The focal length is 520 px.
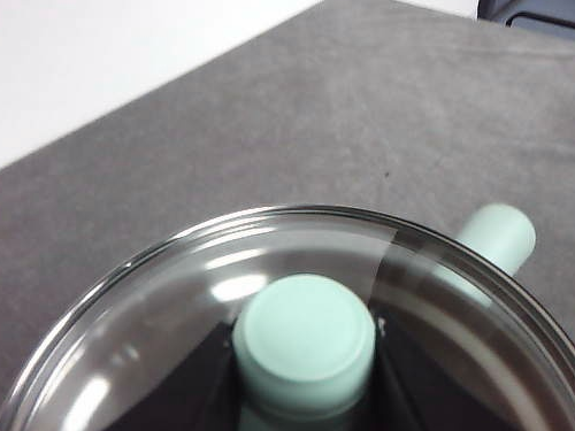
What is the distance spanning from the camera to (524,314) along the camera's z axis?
6.44 inches

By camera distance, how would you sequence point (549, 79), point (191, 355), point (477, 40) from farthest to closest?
1. point (477, 40)
2. point (549, 79)
3. point (191, 355)

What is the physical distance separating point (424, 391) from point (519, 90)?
0.551 meters

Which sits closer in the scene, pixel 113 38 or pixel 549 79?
pixel 113 38

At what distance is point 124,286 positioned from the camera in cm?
17.7

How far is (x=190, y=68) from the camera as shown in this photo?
1.998 ft

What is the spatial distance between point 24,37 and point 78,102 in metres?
0.080

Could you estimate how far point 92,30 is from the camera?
49.6cm

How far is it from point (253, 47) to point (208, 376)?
60.6 cm

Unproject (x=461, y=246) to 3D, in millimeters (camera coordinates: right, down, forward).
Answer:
(61, 11, 180)

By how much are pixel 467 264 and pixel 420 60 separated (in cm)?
49.0

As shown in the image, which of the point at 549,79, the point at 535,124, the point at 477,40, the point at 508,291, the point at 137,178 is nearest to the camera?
the point at 508,291

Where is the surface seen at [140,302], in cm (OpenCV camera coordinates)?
(-4.9, 2.9, 17.9)

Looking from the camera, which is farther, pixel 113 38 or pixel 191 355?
pixel 113 38

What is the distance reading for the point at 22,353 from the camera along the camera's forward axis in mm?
339

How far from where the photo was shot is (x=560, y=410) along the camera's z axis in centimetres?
14.7

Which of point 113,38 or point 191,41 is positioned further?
point 191,41

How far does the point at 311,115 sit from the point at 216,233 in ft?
1.186

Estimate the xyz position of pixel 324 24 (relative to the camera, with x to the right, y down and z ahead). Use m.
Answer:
(0.050, -0.256, 0.694)

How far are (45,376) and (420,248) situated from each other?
12.6cm

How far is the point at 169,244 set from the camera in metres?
0.187

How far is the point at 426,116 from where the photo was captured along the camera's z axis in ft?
1.725

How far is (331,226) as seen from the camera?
194mm
